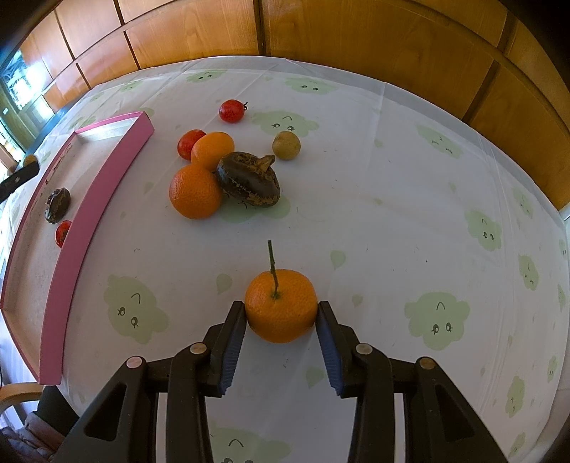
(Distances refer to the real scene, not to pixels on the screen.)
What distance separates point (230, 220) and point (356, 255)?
0.093 meters

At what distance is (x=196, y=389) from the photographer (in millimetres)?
55

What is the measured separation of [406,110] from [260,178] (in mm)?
238

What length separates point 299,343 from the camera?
124 mm

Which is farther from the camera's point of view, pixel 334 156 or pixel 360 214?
pixel 334 156

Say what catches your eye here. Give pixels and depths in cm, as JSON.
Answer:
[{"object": "dark fruit", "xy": [249, 180], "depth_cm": 12.8}, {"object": "tablecloth", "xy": [392, 177], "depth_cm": 16.9}, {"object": "stemmed mandarin", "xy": [281, 308], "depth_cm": 10.2}]

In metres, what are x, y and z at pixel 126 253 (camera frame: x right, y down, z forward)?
(-0.126, 0.004, 0.146)

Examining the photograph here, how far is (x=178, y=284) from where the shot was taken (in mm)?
138

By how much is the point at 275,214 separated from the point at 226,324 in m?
0.090

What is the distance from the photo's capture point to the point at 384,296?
134mm

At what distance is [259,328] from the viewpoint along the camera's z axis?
10.6cm

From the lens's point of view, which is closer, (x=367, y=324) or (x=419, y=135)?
(x=367, y=324)

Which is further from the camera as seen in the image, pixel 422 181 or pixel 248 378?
pixel 422 181

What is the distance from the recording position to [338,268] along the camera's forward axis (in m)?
0.142

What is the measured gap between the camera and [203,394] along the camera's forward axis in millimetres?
61

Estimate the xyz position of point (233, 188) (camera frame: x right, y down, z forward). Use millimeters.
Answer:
(-29, -37, 130)

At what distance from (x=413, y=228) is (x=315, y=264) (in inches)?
3.47

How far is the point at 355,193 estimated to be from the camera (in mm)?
163
